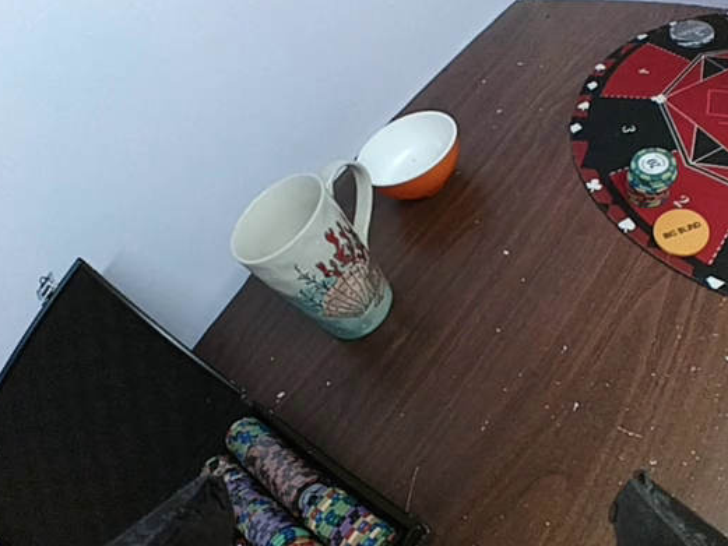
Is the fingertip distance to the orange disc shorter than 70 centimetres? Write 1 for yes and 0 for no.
1
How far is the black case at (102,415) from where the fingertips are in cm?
38.7 centimetres
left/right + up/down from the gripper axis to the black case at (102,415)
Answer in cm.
left 28.8 centimetres, then down 17.7 centimetres
